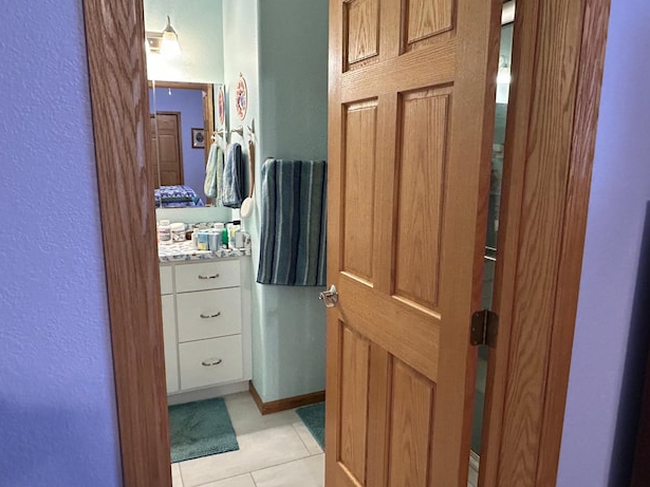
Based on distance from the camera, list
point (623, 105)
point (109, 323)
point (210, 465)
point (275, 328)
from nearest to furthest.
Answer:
point (109, 323) < point (623, 105) < point (210, 465) < point (275, 328)

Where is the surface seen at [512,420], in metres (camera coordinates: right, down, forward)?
(0.45, 0.43, 1.14)

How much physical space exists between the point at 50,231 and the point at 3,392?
24 cm

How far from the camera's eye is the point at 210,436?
2.38 meters

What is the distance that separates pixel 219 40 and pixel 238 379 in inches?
81.1

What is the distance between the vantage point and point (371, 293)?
150 centimetres

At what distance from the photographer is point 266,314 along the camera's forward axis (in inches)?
99.9

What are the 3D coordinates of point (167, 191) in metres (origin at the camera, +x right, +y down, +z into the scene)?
(-0.99, -0.33, 2.99)

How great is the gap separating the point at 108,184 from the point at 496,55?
82cm

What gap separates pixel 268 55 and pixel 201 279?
121 cm

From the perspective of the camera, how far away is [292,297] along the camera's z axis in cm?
257

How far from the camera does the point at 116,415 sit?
752 mm

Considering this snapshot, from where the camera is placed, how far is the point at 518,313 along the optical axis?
1090 millimetres

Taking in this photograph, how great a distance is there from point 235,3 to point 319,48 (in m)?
0.62

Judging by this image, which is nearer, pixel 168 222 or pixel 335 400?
pixel 335 400

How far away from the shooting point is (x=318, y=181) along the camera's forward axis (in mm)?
2418

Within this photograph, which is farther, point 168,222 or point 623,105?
point 168,222

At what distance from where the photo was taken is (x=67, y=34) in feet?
2.07

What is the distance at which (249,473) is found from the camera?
2.12 m

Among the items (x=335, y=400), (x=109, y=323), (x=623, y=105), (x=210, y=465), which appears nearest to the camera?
(x=109, y=323)

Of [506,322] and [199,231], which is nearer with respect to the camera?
[506,322]

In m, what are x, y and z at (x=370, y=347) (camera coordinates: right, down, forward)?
(0.15, 0.34, 1.55)

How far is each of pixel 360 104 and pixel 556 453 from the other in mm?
1105
